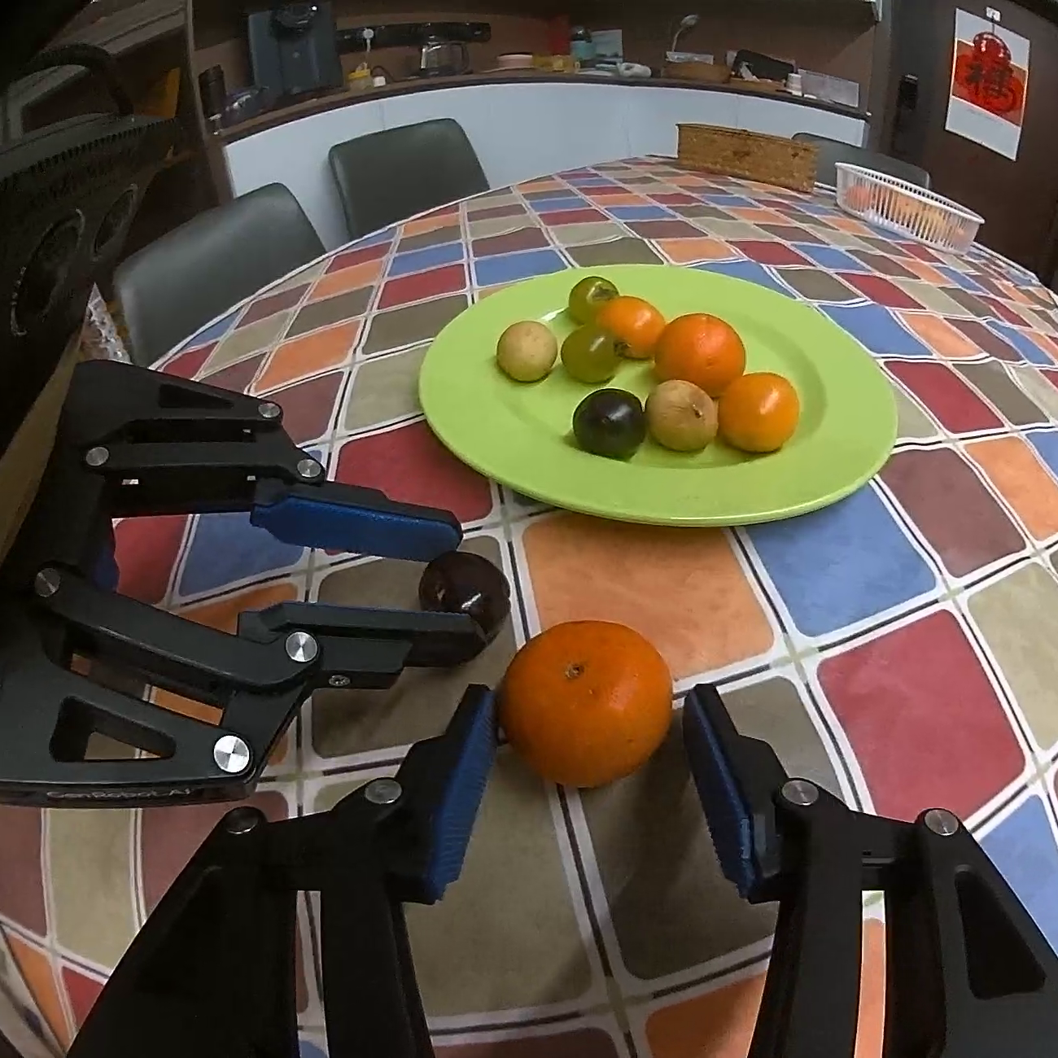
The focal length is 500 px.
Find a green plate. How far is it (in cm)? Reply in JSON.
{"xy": [512, 431], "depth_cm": 18.2}
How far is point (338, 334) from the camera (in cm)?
28.0
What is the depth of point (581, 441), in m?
0.179
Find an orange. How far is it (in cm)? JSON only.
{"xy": [584, 699], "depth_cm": 10.1}
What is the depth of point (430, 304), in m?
0.296
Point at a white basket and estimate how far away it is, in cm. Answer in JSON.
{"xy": [883, 200], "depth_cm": 50.7}
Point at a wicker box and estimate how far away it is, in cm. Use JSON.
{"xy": [734, 152], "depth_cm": 63.1}
